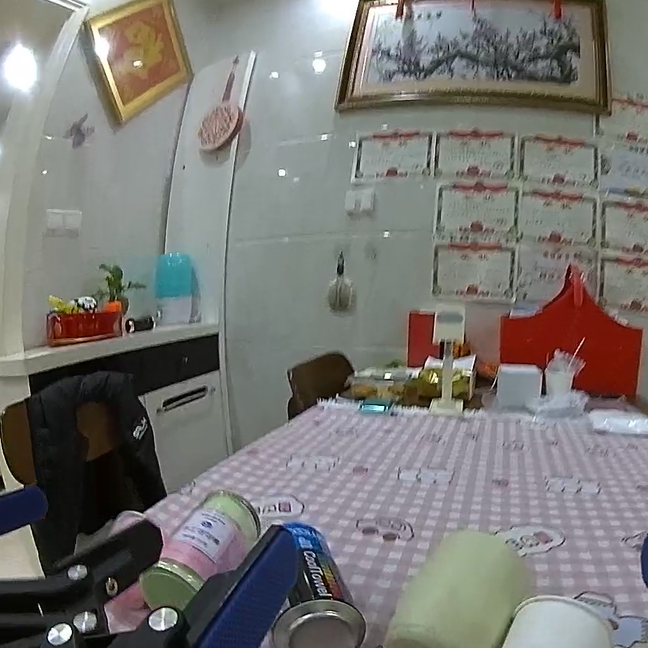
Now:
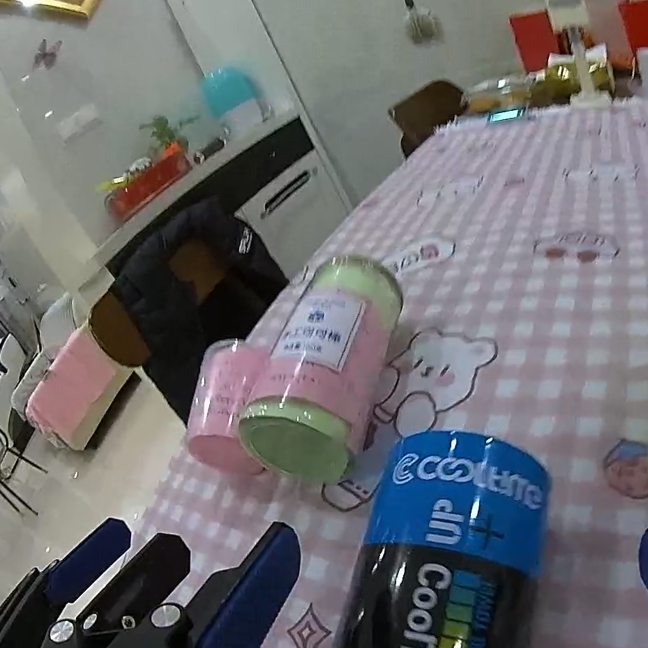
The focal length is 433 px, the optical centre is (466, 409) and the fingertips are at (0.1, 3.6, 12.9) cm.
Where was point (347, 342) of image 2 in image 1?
[222, 547]
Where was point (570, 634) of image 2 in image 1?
out of view
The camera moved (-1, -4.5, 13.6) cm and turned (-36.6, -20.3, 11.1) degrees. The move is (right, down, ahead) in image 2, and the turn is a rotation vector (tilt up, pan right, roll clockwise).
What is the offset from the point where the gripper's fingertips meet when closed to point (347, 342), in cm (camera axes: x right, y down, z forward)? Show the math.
Same point in image 1: (222, 547)
Lens distortion: too large to triangulate
Depth by eye ~ 22.4 cm
Right of the camera ~ -6.4 cm
Down from the camera ~ -3.6 cm
Offset = (right, down, depth) - fingertips = (-6.4, -3.6, 22.4) - (0.1, 3.6, 12.9) = (-6.5, -7.2, 9.5) cm
Would the fingertips close on that exact spot? no
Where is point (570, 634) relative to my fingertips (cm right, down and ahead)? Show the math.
Same point in image 1: out of view, so can't triangulate
Depth by eye ~ 15.1 cm
Right of the camera ~ 4.1 cm
Down from the camera ~ 8.9 cm
Offset = (right, down, depth) - fingertips = (4.1, 8.9, 15.1) - (0.1, 3.6, 12.9) = (4.0, 5.3, 2.2) cm
Would the fingertips close on that exact spot? no
